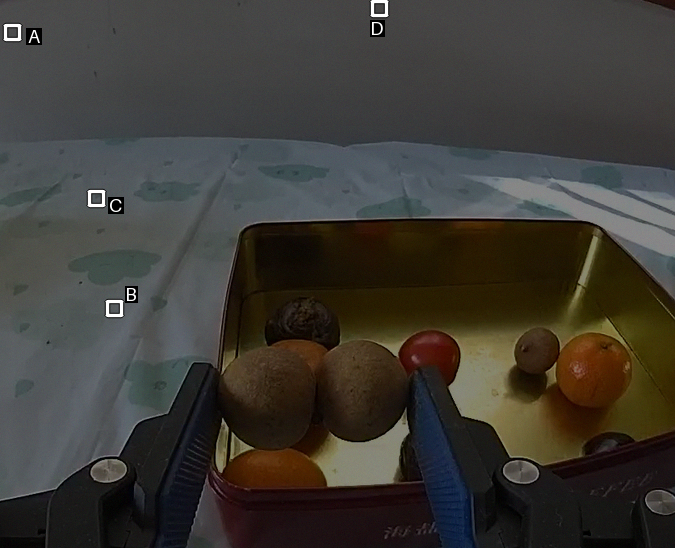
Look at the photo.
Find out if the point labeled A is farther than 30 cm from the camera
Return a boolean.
True
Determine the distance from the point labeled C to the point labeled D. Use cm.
About 41.9 cm
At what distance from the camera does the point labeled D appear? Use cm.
About 57.3 cm
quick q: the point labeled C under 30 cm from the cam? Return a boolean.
False
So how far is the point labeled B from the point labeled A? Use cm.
About 62.1 cm
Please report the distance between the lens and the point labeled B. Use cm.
About 29.0 cm
